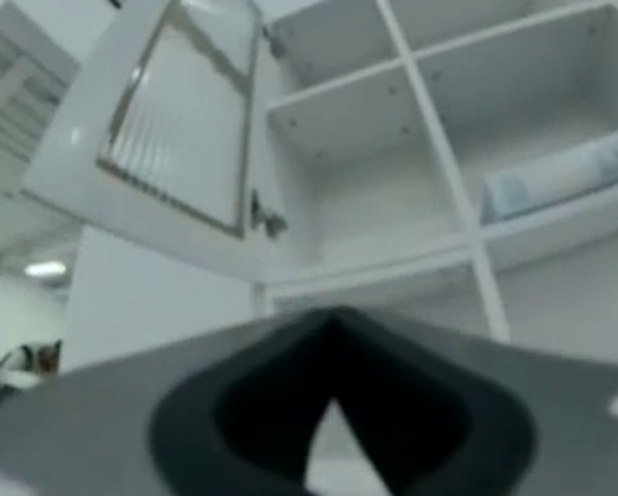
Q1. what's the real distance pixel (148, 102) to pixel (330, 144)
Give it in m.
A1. My estimate is 0.416 metres.

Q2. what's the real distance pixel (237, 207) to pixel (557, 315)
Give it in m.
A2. My estimate is 0.524 metres.

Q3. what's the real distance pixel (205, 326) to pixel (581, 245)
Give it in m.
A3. My estimate is 0.776 metres.

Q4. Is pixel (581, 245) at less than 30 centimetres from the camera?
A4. No.

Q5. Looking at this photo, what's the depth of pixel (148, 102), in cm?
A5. Approximately 29.3 centimetres.

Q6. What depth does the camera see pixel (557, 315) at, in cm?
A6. 44.9 centimetres from the camera.

